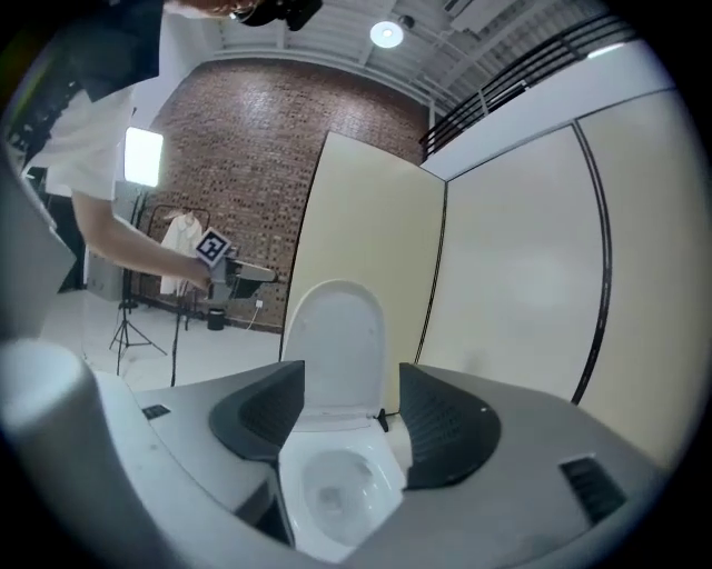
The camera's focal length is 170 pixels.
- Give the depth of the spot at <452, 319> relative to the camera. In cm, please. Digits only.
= 85.8
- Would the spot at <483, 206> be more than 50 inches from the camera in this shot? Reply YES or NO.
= NO
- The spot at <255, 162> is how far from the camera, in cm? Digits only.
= 192.1
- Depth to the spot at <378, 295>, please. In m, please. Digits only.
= 0.936
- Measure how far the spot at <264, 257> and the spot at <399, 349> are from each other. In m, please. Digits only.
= 1.981
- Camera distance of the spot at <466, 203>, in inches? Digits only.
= 33.1
